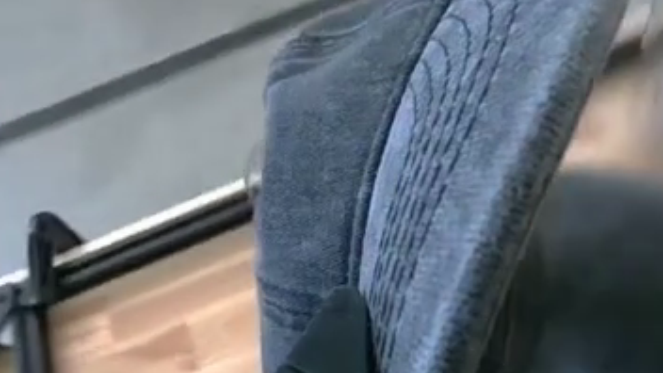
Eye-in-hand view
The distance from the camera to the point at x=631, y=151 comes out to 0.470 m.
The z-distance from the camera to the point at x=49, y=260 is 0.466 m.
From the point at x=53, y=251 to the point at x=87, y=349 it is 0.083 m.
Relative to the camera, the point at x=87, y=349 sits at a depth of 0.448 m.
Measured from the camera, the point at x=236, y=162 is 1.557 m away.
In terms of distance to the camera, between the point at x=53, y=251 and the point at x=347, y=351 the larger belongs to the point at x=53, y=251.
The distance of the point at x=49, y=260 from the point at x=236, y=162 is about 1.098 m.
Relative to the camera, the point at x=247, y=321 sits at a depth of 0.444 m.
